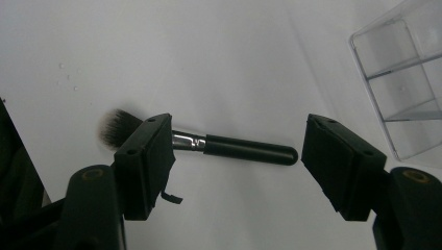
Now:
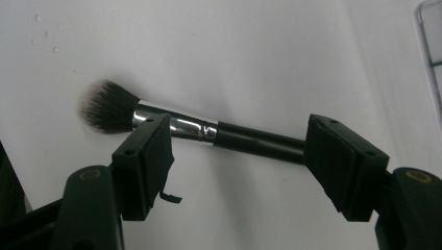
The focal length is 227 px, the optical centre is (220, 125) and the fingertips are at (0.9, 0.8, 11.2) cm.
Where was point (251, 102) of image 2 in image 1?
[234, 118]
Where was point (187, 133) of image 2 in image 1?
[182, 145]
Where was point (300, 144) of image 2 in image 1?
[285, 149]
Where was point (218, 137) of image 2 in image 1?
[207, 147]
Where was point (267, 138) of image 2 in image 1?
[253, 145]
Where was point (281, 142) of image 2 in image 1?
[267, 148]
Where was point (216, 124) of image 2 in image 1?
[204, 137]
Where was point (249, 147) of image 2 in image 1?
[238, 153]
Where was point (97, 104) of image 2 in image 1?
[113, 128]
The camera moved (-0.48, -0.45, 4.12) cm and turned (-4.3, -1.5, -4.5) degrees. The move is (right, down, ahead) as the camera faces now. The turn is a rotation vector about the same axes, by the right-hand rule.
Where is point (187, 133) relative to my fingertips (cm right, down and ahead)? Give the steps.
Match in image 1: (182, 145)
Lens distortion: small
Without the rotation = (182, 145) rotated by (4.3, 1.5, 4.5) degrees = (187, 125)
Disparity in y = 125 - 133 = -8 px, too small to triangulate
Depth by eye ≈ 13.8 cm
Right of the camera = (x - centre x) × depth / focal length = (187 - 220) × 13.8 / 227 = -2.0 cm
Down from the camera = (y - centre y) × depth / focal length = (133 - 125) × 13.8 / 227 = 0.5 cm
From the fingertips = (right, down, depth) - fingertips = (-2.0, 0.5, 13.8) - (0.9, 0.8, 11.2) = (-2.9, -0.3, 2.6) cm
Is that point where the fingertips would close? no
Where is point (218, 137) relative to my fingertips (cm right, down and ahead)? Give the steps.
Match in image 1: (207, 147)
Lens distortion: small
Without the rotation = (207, 147) rotated by (4.3, 1.5, 4.5) degrees = (212, 129)
Disparity in y = 129 - 137 = -8 px, too small to triangulate
Depth by eye ≈ 13.9 cm
Right of the camera = (x - centre x) × depth / focal length = (218 - 220) × 13.9 / 227 = -0.1 cm
Down from the camera = (y - centre y) × depth / focal length = (137 - 125) × 13.9 / 227 = 0.7 cm
From the fingertips = (right, down, depth) - fingertips = (-0.1, 0.7, 13.9) - (0.9, 0.8, 11.2) = (-1.0, -0.1, 2.7) cm
Is that point where the fingertips would close? no
